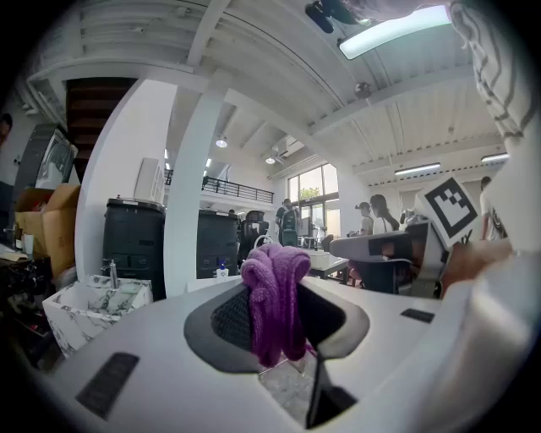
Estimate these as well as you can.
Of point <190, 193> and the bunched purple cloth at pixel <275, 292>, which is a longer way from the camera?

point <190, 193>

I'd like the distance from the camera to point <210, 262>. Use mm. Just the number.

1086

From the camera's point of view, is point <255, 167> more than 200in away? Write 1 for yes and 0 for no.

1

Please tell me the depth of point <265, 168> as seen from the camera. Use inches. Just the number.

295.1

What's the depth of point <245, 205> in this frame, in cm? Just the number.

658.6

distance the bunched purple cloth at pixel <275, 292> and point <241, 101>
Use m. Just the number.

1.834

